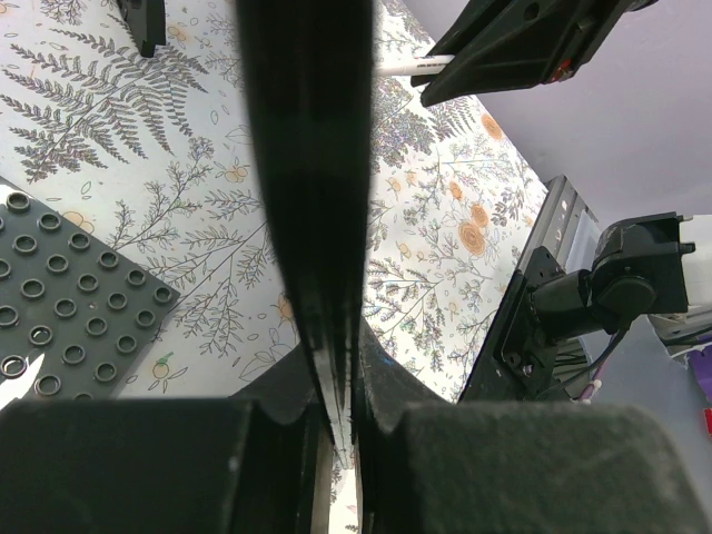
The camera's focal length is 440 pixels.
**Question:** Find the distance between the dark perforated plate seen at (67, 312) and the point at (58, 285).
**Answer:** 1.4 centimeters

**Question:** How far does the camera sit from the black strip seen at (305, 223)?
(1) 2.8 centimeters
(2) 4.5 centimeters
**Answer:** 2

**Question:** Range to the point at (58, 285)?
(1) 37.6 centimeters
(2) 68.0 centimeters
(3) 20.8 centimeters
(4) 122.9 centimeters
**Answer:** 3

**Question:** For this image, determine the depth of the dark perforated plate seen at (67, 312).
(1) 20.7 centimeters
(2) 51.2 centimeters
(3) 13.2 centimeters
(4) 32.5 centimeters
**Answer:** 1

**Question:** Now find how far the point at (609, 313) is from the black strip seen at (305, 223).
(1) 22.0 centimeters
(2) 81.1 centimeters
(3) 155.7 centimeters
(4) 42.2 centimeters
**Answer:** 4

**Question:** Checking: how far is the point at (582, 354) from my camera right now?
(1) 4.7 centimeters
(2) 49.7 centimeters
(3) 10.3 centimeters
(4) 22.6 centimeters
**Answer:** 2

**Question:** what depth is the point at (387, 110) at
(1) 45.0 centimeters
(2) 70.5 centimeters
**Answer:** 1

